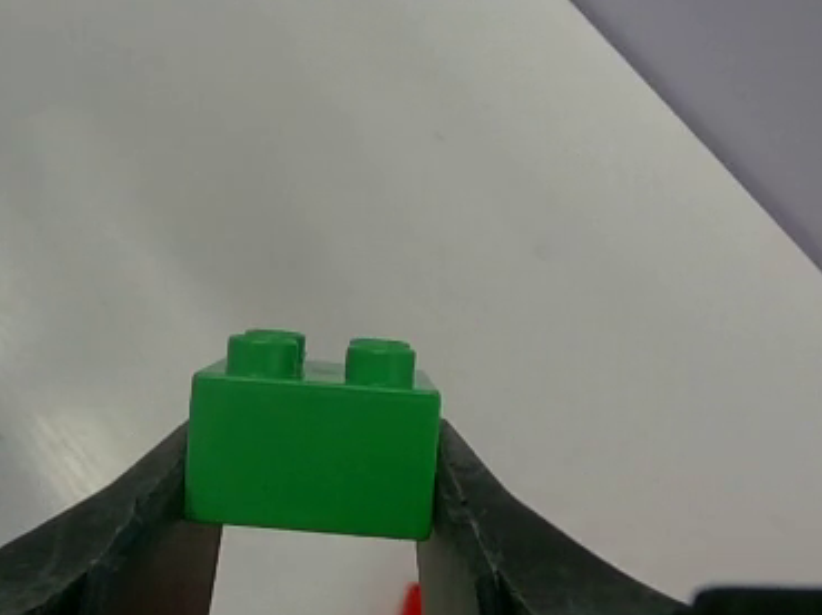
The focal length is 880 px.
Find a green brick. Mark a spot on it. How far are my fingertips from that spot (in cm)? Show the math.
Where the fingertips would meet: at (318, 436), depth ≈ 14.9 cm
Green brick: at (310, 453), depth ≈ 10.5 cm
Ahead = object depth - fingertip depth = 10.5 - 14.9 = -4.4 cm
Right of the fingertips ≈ 0.1 cm
Down from the fingertips ≈ -0.3 cm
Straight-line distance = sqrt(ahead^2 + right^2 + down^2) = sqrt((-4.4)^2 + 0.1^2 + (-0.3)^2) = 4.4 cm
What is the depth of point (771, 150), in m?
0.511
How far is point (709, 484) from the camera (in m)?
0.436
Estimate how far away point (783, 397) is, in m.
0.470
